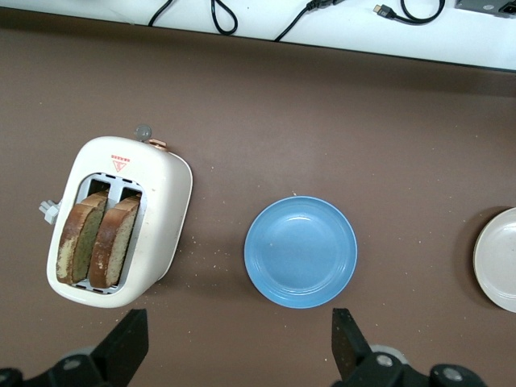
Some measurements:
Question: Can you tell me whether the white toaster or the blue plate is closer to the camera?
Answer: The white toaster.

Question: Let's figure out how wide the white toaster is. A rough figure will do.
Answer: 10 inches.

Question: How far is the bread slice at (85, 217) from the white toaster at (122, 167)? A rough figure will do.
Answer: 3 inches.

